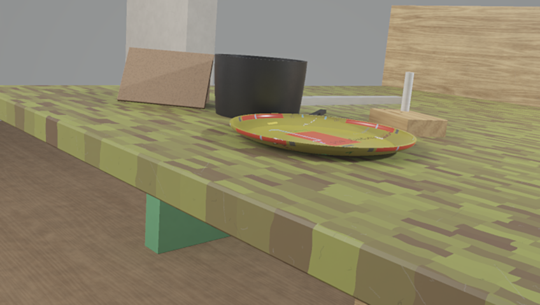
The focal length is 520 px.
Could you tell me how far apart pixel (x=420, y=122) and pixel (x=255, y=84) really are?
196 millimetres
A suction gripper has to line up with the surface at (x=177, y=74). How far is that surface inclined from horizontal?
61 degrees
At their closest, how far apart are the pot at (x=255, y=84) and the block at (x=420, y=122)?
89 millimetres
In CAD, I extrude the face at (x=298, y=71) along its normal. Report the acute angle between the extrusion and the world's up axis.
88 degrees
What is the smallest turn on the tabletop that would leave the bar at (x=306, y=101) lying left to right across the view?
39 degrees
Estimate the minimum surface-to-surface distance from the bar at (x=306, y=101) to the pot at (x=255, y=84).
100 millimetres
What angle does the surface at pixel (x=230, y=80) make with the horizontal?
86 degrees
